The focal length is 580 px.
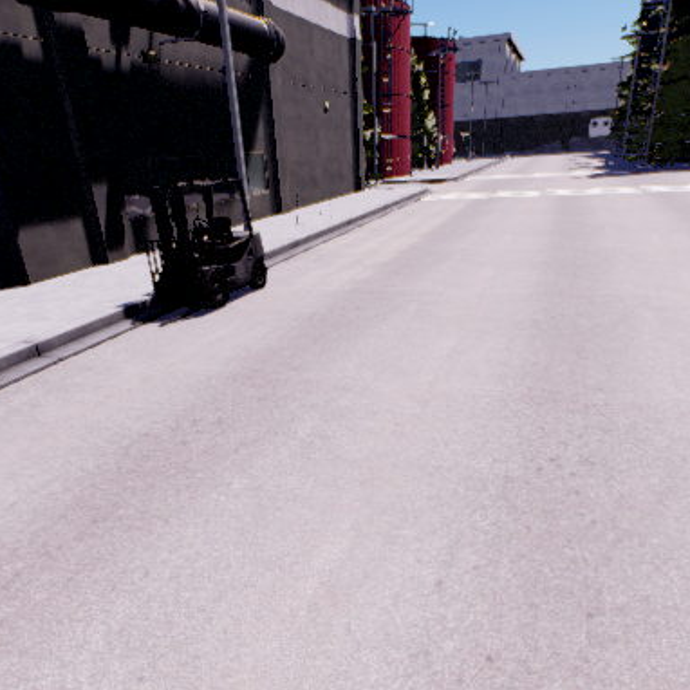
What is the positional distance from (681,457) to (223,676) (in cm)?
430

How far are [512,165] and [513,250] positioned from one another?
50.9 meters

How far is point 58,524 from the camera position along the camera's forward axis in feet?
14.9

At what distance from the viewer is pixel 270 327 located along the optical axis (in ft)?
32.3

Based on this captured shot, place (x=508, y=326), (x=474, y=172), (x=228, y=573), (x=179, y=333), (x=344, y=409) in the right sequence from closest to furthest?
(x=228, y=573) → (x=344, y=409) → (x=508, y=326) → (x=179, y=333) → (x=474, y=172)

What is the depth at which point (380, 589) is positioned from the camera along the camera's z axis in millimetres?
3631

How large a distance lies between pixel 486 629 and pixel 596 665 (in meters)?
0.61

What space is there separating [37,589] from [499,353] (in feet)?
20.3

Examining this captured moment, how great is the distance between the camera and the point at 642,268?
1262 cm

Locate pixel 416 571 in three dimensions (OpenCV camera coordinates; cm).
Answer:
(49, 157, 379)

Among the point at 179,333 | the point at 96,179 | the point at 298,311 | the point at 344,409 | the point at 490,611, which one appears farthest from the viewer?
the point at 96,179

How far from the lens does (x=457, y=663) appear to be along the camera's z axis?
3.03m

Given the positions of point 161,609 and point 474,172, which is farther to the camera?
point 474,172

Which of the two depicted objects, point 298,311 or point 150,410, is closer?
point 150,410

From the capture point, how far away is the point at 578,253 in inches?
574

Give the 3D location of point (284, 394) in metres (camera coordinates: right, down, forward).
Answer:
(-0.74, 0.64, 6.98)

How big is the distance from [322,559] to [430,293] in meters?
8.18

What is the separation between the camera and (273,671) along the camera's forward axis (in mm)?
3026

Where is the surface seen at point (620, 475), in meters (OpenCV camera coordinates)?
(2.34, 1.13, 4.85)

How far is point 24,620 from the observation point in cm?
349

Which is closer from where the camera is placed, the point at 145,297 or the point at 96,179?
the point at 145,297

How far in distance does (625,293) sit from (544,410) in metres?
5.60

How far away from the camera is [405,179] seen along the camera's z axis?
4482 cm
